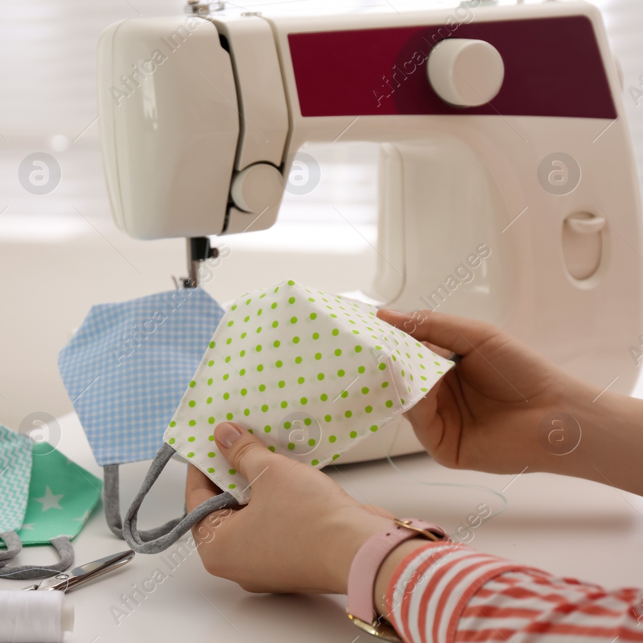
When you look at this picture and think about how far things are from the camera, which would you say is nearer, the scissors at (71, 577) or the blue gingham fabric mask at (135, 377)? scissors
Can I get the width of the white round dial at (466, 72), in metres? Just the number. 0.045
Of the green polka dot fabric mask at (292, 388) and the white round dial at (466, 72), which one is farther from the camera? white round dial
